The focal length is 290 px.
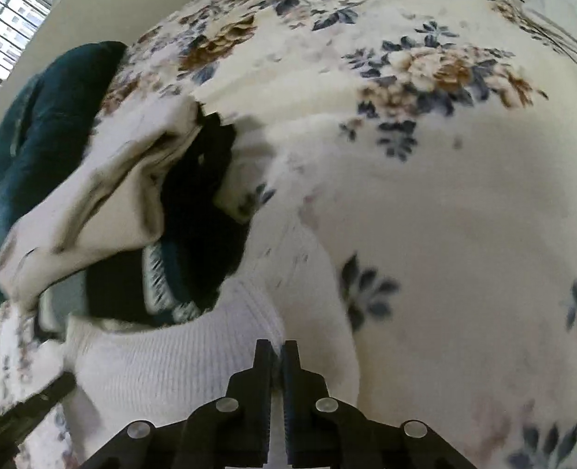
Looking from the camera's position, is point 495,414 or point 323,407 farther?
point 495,414

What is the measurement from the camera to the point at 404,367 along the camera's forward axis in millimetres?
137

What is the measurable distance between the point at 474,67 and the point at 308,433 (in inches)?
11.32

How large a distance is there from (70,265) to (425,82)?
0.307m

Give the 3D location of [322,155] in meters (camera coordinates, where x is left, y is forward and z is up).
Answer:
(-0.026, 0.208, 0.059)

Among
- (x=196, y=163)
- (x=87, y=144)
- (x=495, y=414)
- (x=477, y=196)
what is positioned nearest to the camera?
(x=495, y=414)

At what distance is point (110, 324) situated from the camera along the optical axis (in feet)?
0.552

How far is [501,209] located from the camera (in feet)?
0.463

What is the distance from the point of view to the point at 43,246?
148mm

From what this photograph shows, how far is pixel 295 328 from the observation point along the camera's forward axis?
13.0 centimetres

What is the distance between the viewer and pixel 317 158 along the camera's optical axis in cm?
20.9

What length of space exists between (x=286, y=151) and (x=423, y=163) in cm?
10.5

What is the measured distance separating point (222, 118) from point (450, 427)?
31.8 centimetres

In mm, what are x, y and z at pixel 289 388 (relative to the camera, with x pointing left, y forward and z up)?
(-1, 79, -47)

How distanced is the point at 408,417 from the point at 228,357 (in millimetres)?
105

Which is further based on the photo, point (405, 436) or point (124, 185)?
point (124, 185)

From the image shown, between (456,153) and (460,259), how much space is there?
2.91 inches

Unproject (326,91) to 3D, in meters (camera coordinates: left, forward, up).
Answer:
(-0.034, 0.231, 0.128)

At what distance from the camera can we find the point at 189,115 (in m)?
0.196

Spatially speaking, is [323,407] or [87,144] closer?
[323,407]

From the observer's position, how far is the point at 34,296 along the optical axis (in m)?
0.169

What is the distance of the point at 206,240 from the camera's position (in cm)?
20.5

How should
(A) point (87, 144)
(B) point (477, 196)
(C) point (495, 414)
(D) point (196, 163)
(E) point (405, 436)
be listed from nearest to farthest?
1. (E) point (405, 436)
2. (C) point (495, 414)
3. (B) point (477, 196)
4. (D) point (196, 163)
5. (A) point (87, 144)
